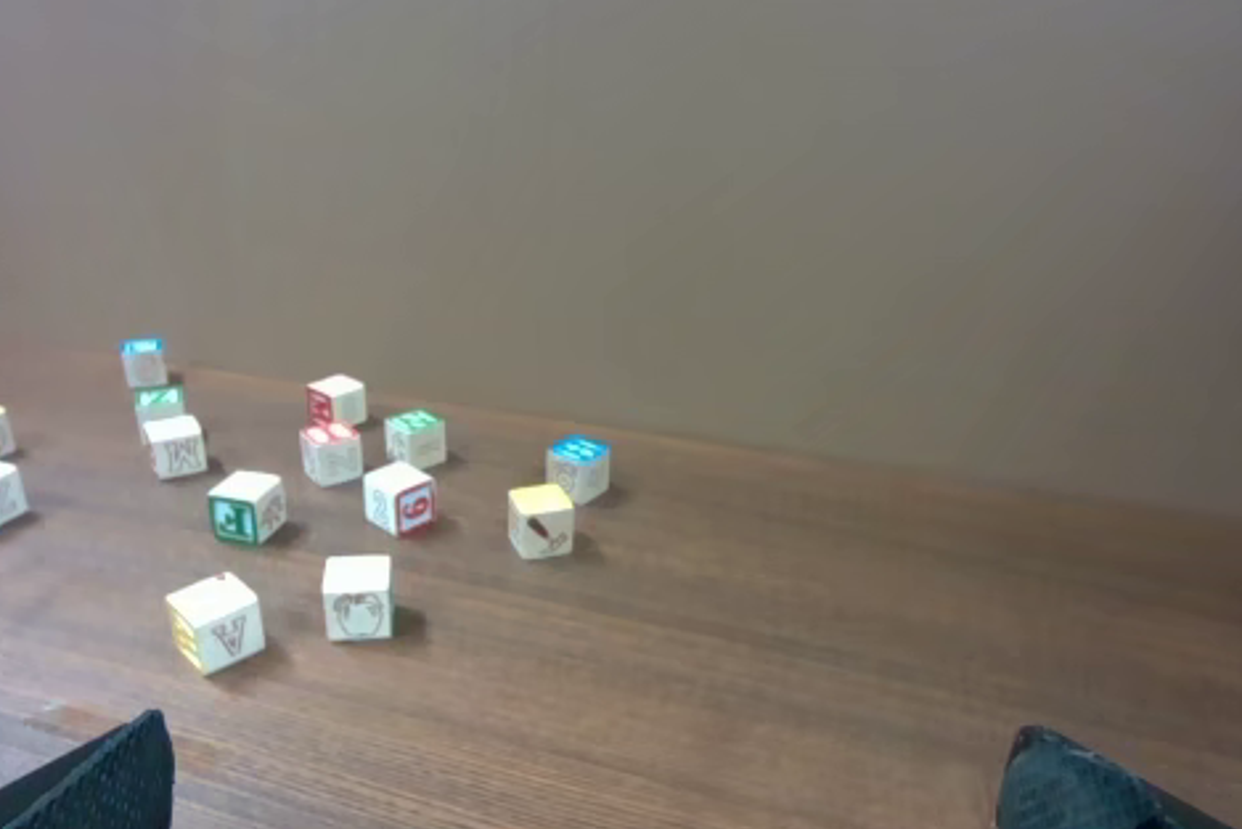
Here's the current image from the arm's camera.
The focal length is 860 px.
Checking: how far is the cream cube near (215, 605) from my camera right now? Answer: 15.1 in
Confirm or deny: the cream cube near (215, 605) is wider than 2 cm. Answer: yes
